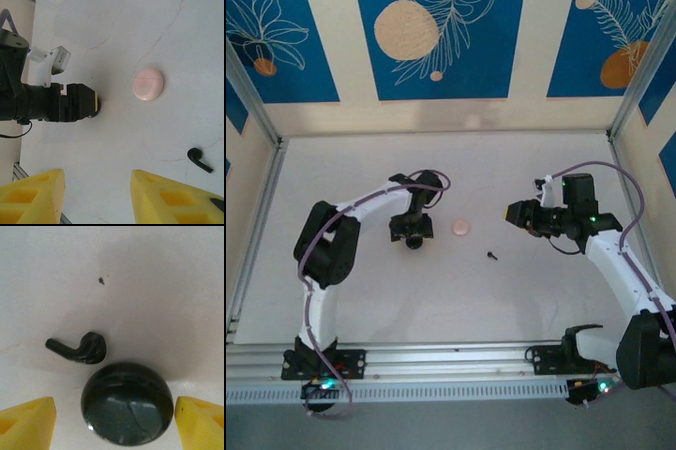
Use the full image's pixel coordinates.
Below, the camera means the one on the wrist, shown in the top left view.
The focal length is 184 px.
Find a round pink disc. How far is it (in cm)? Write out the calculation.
Position in the image: (148, 84)
Edge pixels: (140, 99), (156, 68)
Apparent size = sqrt((156 - 140)**2 + (99 - 68)**2) = 35 px
Physical size ~ 5.0 cm
Distance from the camera = focal length * physical size / apparent size = 184 * 5.0 / 35 = 26.3 cm
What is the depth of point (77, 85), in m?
0.30
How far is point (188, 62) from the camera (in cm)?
24.2
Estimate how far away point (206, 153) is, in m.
0.22
